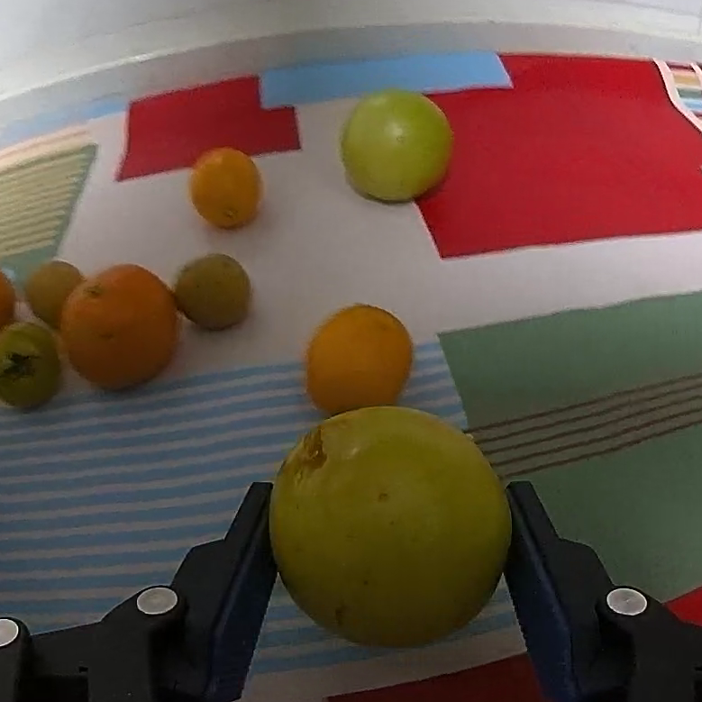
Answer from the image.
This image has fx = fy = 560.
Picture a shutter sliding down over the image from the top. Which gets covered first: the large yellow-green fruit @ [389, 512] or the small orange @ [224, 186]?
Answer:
the small orange
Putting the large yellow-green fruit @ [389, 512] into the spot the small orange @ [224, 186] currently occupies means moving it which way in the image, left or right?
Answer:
left
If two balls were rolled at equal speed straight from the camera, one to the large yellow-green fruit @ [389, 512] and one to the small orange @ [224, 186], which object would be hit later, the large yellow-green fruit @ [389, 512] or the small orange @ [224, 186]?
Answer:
the small orange
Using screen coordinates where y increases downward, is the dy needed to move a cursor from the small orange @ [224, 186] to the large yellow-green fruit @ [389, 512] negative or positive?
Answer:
positive
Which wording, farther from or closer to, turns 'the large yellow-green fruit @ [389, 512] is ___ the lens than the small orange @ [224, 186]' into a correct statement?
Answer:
closer to
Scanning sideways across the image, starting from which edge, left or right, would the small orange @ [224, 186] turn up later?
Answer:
right
